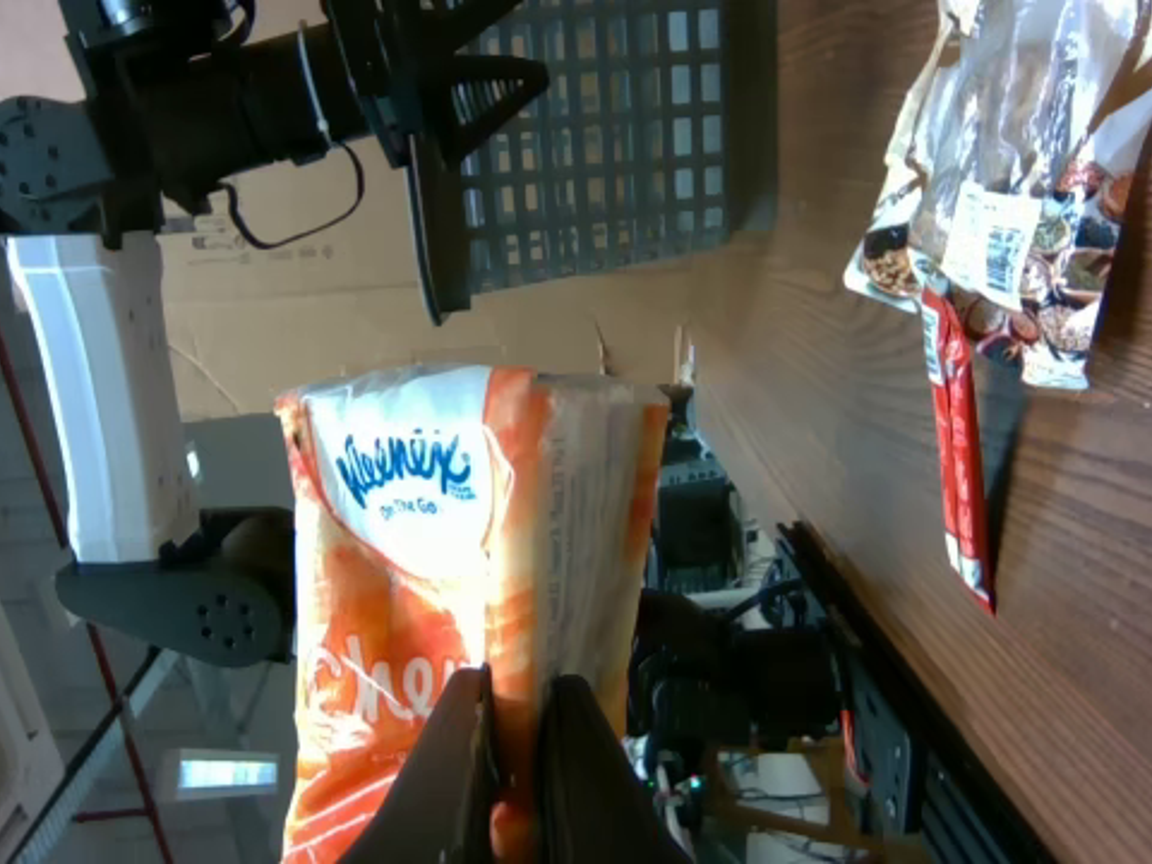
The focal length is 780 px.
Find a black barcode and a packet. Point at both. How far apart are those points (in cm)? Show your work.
Black barcode: at (1004, 241), depth: about 27.5 cm
Packet: at (476, 469), depth: about 9.4 cm
Difference in the image plane: about 18.9 cm
Depth difference = 27.5 - 9.4 = 18.1 cm
Distance = sqrt(difference in the image plane^2 + depth difference^2) = sqrt(18.9^2 + 18.1^2) = 26.2 cm
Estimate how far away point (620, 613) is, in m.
0.107
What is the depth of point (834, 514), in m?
0.543
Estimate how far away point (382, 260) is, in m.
0.958
